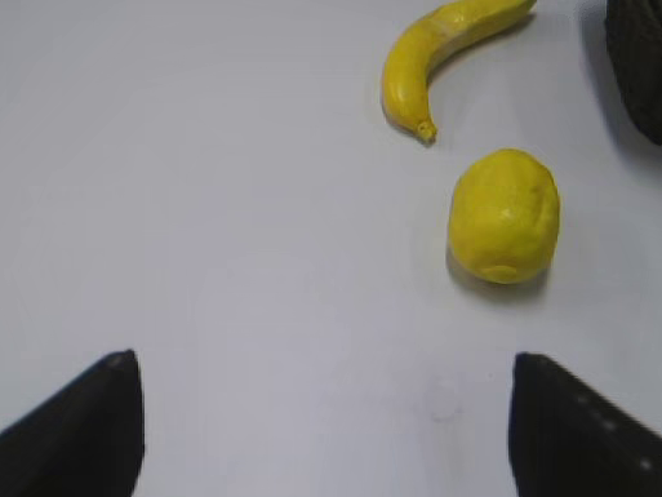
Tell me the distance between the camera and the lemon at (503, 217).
0.362 meters.
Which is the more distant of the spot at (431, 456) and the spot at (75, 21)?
The spot at (75, 21) is farther.
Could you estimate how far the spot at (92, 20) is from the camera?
Roughly 0.590 meters.
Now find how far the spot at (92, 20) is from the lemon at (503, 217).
Somewhere around 0.443 meters.
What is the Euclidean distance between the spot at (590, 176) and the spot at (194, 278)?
Estimated: 0.287 meters.
